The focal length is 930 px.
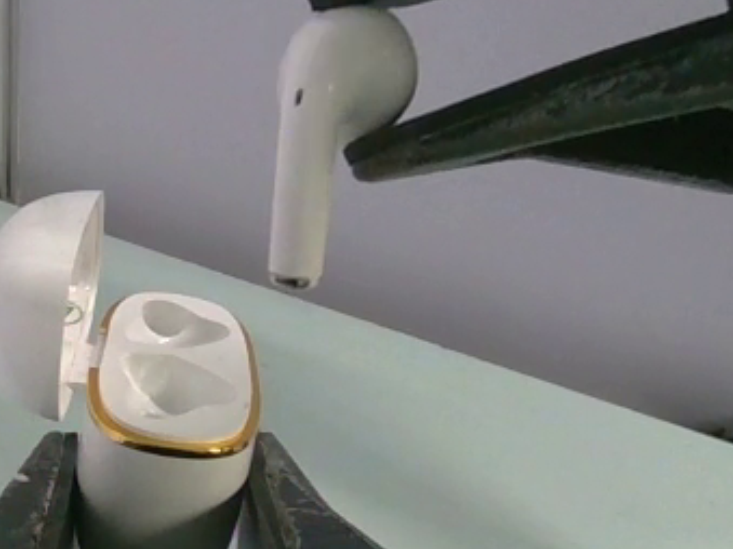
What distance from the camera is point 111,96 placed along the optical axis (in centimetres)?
83.9

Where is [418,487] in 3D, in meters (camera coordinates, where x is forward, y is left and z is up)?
(0.663, -0.034, -0.150)

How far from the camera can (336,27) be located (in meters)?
0.101

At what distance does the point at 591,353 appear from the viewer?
85.4 cm

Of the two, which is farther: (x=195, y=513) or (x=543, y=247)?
(x=543, y=247)

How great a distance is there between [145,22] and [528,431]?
1.521 ft

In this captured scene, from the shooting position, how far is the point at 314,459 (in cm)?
65.7

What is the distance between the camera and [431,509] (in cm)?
64.7

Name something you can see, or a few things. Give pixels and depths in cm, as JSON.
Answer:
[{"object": "white earbud", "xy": [329, 111], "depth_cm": 10.1}, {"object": "case", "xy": [174, 385], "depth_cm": 11.4}]

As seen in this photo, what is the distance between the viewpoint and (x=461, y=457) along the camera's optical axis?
0.701 metres

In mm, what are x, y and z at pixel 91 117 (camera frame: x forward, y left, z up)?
(853, 257, 148)

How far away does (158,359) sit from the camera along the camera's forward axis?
11.6cm

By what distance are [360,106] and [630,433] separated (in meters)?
0.717

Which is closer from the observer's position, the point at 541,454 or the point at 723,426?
the point at 541,454

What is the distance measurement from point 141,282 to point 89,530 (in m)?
0.694

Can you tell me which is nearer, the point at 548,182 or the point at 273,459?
the point at 273,459

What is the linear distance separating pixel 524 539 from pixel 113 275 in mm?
396

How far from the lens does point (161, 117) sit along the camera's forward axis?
2.749ft
